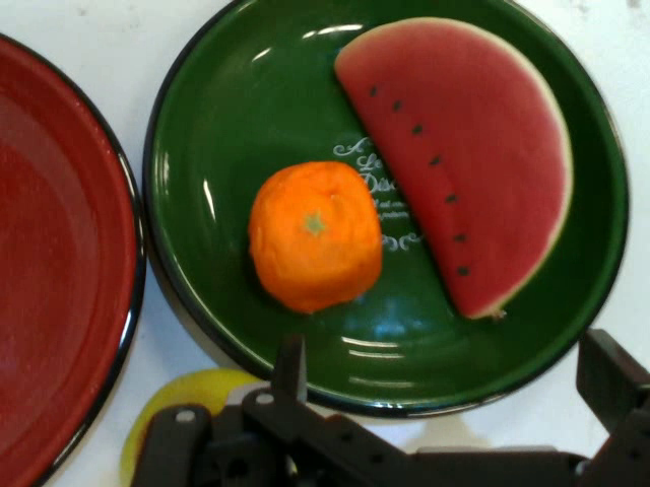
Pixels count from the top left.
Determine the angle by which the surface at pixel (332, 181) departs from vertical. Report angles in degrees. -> 86
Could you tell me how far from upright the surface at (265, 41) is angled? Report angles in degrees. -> 46
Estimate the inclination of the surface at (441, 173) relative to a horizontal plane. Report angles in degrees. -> 40
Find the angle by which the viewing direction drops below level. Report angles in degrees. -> 73
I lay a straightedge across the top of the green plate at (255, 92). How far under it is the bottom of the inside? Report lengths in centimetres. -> 3.2
